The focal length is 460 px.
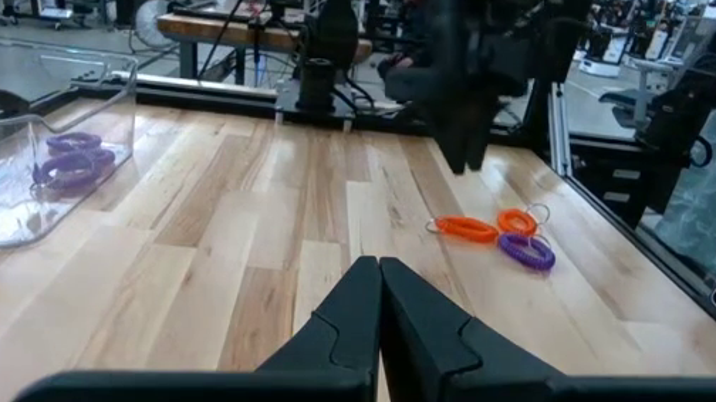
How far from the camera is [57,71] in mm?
637

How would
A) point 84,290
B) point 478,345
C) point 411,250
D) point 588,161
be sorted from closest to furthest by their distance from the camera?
1. point 478,345
2. point 84,290
3. point 411,250
4. point 588,161

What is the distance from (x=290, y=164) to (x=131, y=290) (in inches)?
11.08

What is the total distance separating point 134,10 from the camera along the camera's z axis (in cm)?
362.7

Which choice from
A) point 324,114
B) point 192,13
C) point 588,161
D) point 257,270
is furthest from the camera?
point 192,13

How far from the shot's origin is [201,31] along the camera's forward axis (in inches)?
54.19

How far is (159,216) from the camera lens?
0.422 meters

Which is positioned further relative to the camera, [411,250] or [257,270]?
[411,250]

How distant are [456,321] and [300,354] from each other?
26 mm

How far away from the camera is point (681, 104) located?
768mm

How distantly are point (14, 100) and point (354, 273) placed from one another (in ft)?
2.095

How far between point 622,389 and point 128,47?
4188 mm

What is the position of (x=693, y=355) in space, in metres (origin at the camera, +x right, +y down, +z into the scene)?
(0.252, 0.116, 0.349)

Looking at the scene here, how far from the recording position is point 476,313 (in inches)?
14.13

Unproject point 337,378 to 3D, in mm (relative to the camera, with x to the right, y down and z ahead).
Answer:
(-2, 13, 35)

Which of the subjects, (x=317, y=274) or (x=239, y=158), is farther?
(x=239, y=158)

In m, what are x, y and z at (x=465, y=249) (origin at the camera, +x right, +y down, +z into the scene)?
(0.103, 0.046, 0.446)

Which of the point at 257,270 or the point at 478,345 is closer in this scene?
the point at 478,345

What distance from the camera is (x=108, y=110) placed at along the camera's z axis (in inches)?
17.84

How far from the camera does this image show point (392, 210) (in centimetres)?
49.7

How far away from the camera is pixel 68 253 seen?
0.353 metres

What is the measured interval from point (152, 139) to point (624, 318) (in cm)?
55.2

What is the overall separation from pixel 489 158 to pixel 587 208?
0.540 ft
